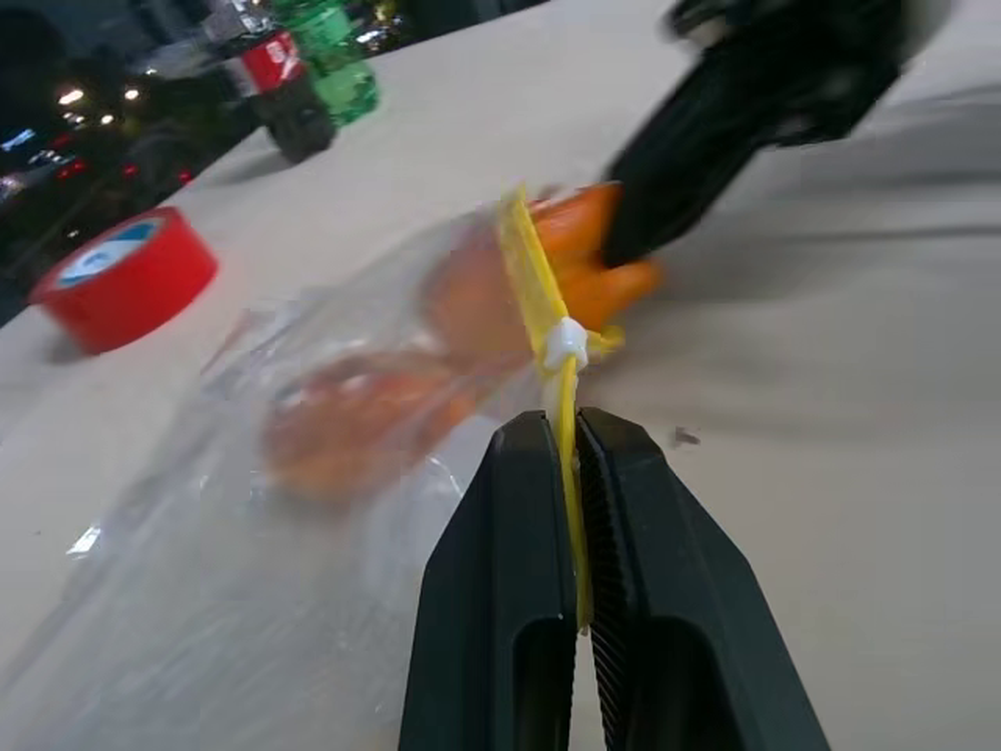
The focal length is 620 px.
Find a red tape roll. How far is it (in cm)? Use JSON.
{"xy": [136, 274], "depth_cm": 38.7}
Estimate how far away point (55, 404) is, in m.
0.369
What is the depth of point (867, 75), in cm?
16.1
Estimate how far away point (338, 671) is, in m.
0.156
